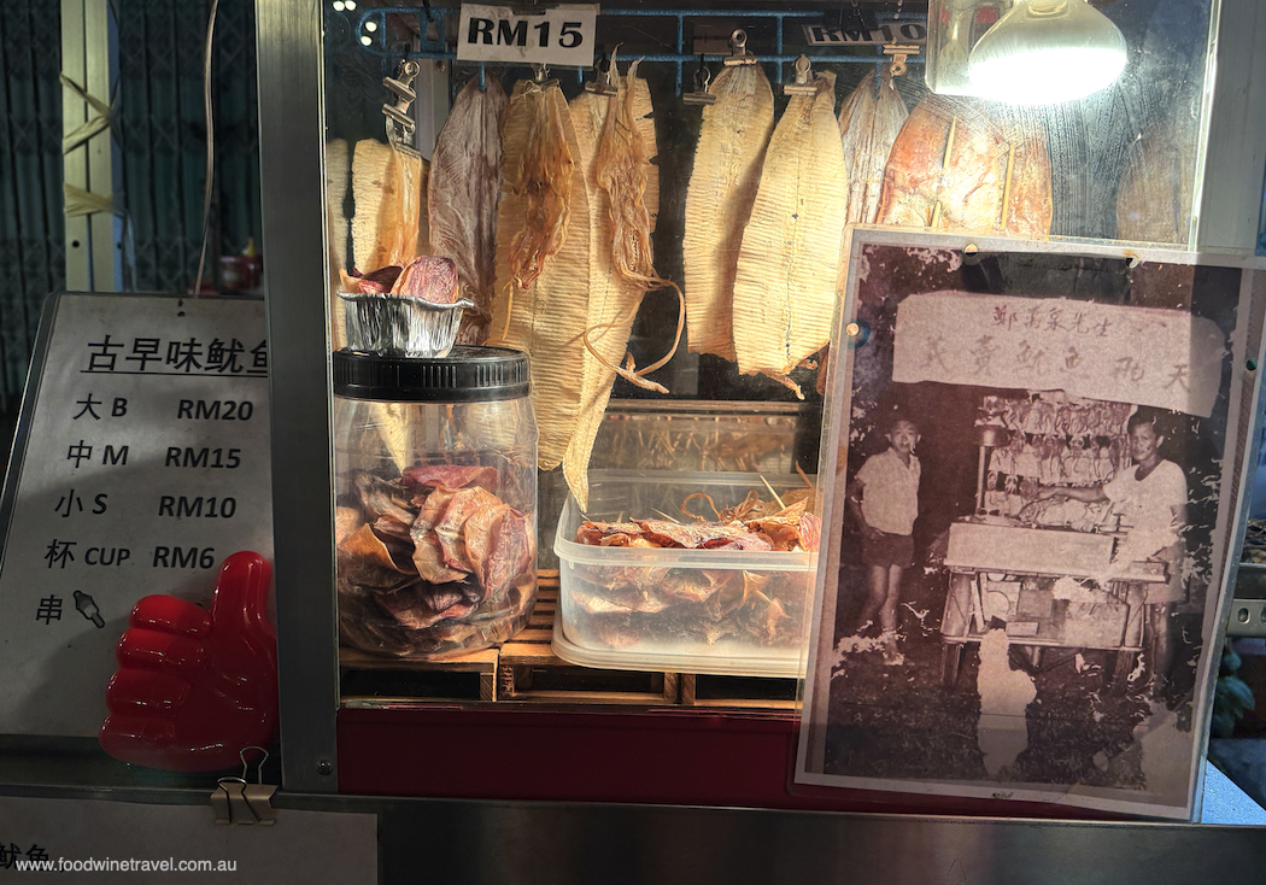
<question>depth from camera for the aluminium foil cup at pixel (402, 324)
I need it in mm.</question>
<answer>~648 millimeters</answer>
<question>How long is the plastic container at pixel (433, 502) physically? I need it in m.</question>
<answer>~0.187 meters</answer>
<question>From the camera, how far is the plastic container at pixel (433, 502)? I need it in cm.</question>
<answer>~66.7 centimeters</answer>
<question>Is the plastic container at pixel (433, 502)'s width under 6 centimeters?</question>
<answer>No</answer>
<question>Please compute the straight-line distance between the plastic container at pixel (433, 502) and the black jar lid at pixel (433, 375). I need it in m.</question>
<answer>~0.081 meters</answer>
